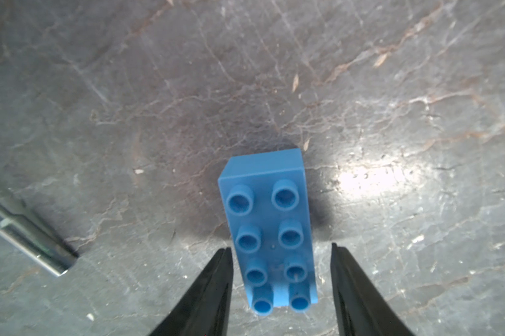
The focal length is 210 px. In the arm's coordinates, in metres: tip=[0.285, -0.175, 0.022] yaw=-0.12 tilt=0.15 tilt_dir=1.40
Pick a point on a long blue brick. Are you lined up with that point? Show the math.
Long blue brick: pixel (269, 232)
Going straight down, the gripper lands at: (278, 263)
Gap right in the image: about -0.004 m
Gap up in the image: about 0.023 m
Image right, in the arm's axes = (cos(yaw), sin(yaw)) = (cos(-0.12), sin(-0.12)) = (0.993, -0.120)
Image up, in the arm's axes = (-sin(yaw), cos(yaw)) = (0.120, 0.993)
Move = gap right * image right + gap up * image up = -0.004 * (0.993, -0.120) + 0.023 * (0.120, 0.993) = (-0.001, 0.023) m
Goal = tip + move = (0.285, -0.175) + (-0.001, 0.023) = (0.284, -0.152) m
Distance to move = sqrt((-0.001)^2 + 0.023^2) = 0.023 m
Lined up (within 0.02 m)? 0.023 >= 0.02, so no
